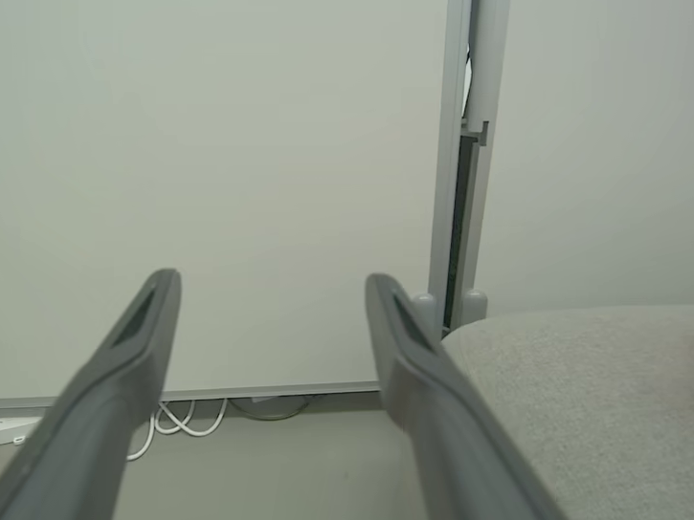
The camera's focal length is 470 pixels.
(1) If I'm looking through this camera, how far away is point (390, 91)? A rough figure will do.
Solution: 63 centimeters
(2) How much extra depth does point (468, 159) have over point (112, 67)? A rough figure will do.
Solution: 13 centimeters
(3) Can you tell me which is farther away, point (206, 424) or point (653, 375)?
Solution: Point (206, 424)
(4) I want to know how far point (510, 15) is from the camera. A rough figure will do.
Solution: 62 centimeters
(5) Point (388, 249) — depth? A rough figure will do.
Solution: 72 centimeters
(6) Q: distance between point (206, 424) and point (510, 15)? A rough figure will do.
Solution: 78 centimeters
